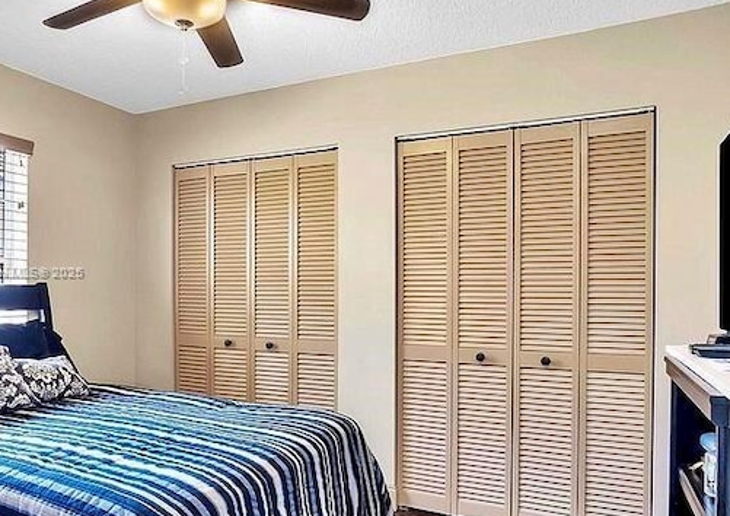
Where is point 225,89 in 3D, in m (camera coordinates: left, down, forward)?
(0.87, -1.05, 3.68)

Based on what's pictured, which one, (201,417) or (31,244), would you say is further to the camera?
(31,244)

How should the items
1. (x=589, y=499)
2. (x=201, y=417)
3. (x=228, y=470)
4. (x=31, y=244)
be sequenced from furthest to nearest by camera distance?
(x=31, y=244)
(x=589, y=499)
(x=201, y=417)
(x=228, y=470)

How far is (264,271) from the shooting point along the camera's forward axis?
3675 mm

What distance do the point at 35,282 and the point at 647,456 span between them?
3.37 m

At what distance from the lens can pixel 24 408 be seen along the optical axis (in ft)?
8.31

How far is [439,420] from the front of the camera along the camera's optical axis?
321 centimetres

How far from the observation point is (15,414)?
2441 mm

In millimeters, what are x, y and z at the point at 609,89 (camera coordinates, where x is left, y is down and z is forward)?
(-1160, -798, 2873)

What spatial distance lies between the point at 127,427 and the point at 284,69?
6.91ft

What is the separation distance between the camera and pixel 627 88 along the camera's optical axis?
112 inches

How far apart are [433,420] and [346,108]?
184cm

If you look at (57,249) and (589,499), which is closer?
(589,499)

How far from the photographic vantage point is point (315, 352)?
11.5ft

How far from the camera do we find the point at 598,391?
2.87 meters

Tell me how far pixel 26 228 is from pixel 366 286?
1.99 metres

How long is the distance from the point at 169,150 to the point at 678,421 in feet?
11.0

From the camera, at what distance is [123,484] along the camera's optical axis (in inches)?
63.5

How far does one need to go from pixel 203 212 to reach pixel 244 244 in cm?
40

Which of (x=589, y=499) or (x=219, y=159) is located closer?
(x=589, y=499)

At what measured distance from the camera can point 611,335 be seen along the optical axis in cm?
285

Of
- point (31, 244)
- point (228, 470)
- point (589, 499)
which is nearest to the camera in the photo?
point (228, 470)

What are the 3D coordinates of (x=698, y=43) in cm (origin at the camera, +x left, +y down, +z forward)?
(-148, -96, 271)
